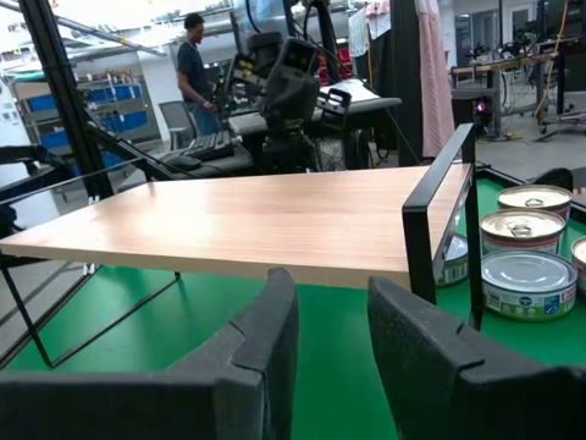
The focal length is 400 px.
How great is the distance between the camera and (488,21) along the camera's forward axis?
12.340 ft

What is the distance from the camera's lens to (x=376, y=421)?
289mm

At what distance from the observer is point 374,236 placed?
225 millimetres

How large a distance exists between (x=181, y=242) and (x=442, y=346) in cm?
22.7

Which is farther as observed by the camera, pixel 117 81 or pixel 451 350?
pixel 117 81

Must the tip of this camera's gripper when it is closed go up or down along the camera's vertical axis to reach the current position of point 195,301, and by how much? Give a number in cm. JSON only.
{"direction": "down", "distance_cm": 8.5}

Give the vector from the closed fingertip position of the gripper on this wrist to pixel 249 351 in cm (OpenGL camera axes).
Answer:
(-1.8, -0.2, 4.4)

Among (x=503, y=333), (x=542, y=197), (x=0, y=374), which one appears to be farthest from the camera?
(x=542, y=197)

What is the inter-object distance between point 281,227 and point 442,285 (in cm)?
25.0

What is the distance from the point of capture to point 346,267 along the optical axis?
0.648 feet

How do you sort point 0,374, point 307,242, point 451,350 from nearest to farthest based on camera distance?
point 0,374 < point 451,350 < point 307,242

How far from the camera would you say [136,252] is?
26.7 centimetres

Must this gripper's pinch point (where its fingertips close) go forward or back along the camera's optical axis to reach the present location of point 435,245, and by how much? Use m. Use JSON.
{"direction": "forward", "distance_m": 0.083}

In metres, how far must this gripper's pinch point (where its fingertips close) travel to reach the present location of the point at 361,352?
0.277

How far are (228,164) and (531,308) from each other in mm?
846

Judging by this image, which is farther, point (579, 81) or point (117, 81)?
point (579, 81)

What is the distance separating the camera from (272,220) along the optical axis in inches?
11.04

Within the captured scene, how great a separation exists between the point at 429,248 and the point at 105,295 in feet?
1.731

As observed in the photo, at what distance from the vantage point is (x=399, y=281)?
7.29 inches

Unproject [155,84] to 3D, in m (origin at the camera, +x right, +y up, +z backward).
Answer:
(-1.327, 1.305, -3.858)

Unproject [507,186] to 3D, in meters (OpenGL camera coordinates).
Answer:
(0.373, 0.058, -0.688)

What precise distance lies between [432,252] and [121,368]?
1.170 feet

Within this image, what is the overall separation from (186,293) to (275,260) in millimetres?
352

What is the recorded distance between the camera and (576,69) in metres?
4.410

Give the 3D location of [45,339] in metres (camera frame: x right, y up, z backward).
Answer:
(-0.303, -0.146, -0.485)

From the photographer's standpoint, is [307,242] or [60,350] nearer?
[307,242]

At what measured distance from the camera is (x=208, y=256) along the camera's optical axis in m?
0.239
